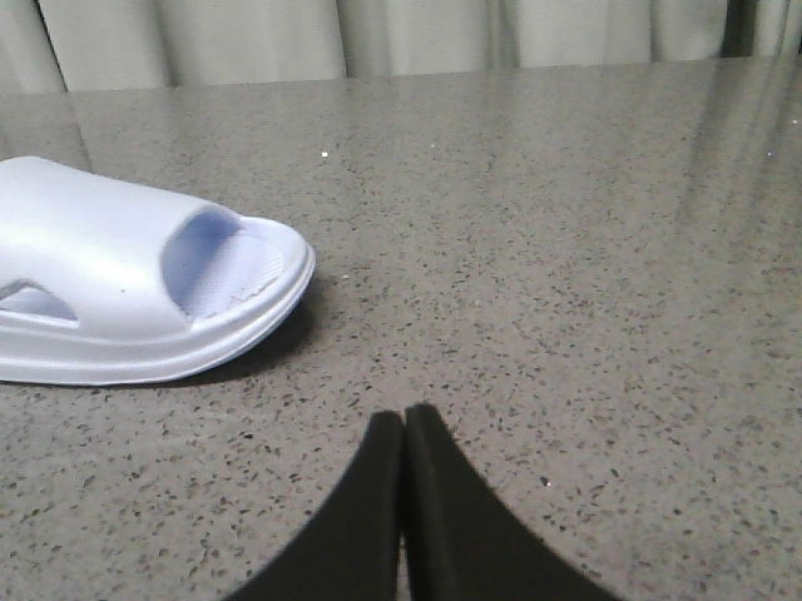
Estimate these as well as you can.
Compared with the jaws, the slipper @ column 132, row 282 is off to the left.
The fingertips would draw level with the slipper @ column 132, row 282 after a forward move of 9.7 centimetres.
